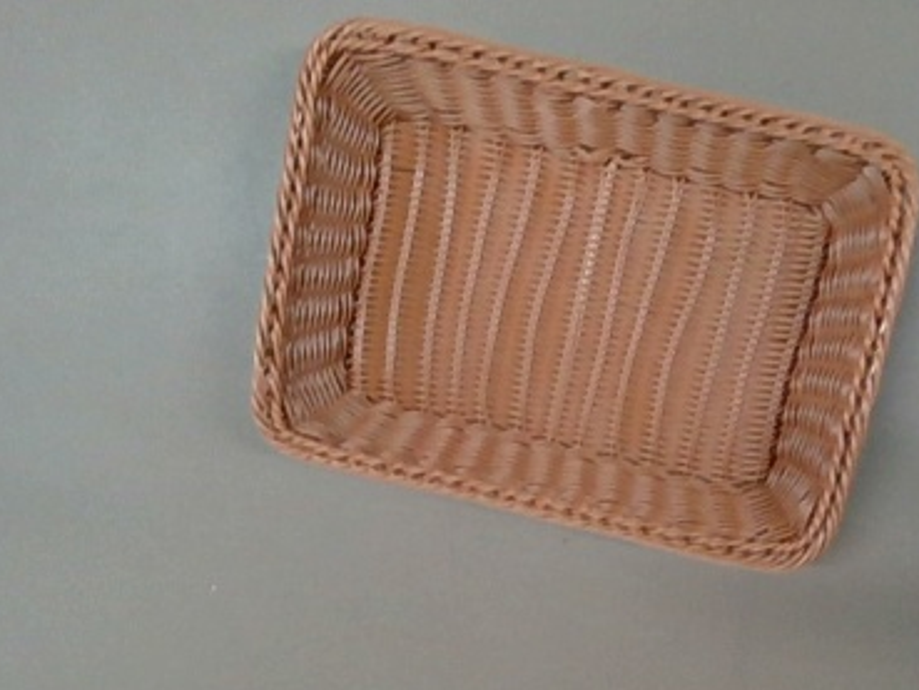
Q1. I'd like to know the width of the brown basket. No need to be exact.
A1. 34 centimetres

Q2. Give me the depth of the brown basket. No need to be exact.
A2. 59 centimetres

